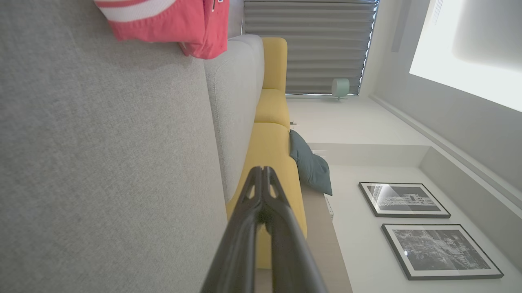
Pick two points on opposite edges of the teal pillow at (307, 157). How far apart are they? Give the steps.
Physical span ≈ 45.8 cm
Opposite edges: (299, 135), (321, 192)
Apparent span = √((321 - 299)² + (192 - 135)²) = 61 px
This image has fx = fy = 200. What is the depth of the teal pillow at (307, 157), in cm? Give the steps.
Distance = focal length × physical span / apparent span = 200 × 45.8 / 61 = 150.2 cm
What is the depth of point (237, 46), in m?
1.10
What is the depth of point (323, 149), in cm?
212.5
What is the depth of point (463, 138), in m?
1.86
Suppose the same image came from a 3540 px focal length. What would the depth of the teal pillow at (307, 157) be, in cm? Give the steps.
Distance = focal length × physical span / apparent span = 3540 × 45.8 / 61 = 2657.9 cm
